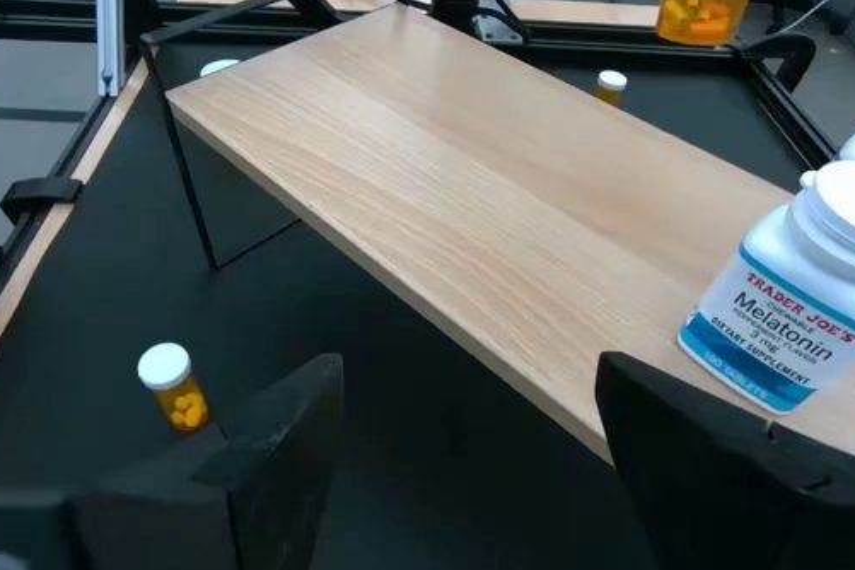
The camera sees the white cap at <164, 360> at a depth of 30 centimetres.
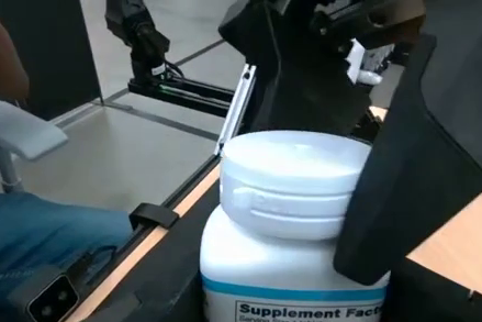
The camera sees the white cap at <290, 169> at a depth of 8 centimetres.
